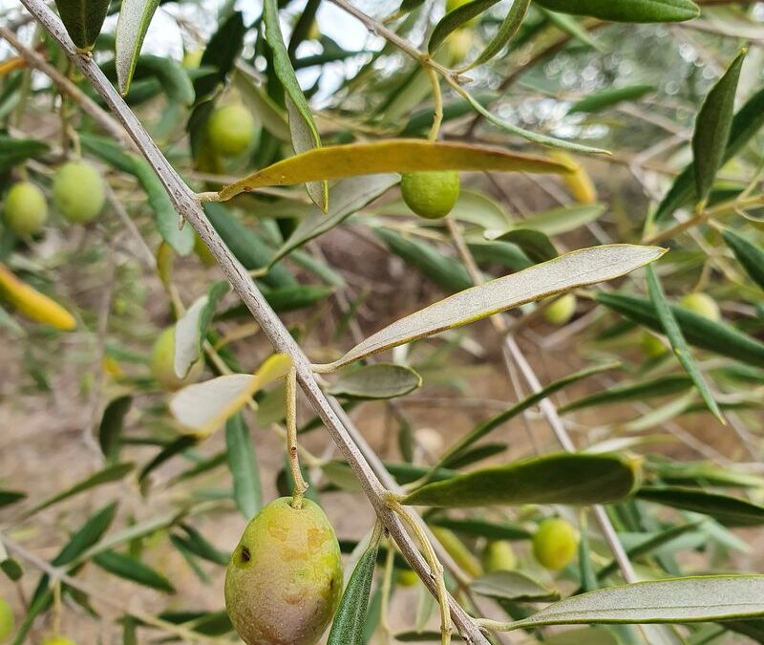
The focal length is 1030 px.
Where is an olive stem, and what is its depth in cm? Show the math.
Pixel: (293, 439)
Edge pixels: (289, 370), (298, 507)
Apparent size = √((298 − 289)² + (507 − 370)²) = 137 px
Real size ≈ 2.3 cm
Distance from the camera = focal length × real size / apparent size = 1030 × 2.3 / 137 = 17.3 cm
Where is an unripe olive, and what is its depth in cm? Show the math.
Pixel: (168, 363)
Edge pixels: (158, 336), (181, 386)
Apparent size = √((181 − 158)² + (386 − 336)²) = 55 px
Real size ≈ 1.5 cm
Distance from the camera = focal length × real size / apparent size = 1030 × 1.5 / 55 = 28.1 cm
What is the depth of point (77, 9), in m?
0.188
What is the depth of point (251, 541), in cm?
17.7
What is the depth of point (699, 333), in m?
0.276
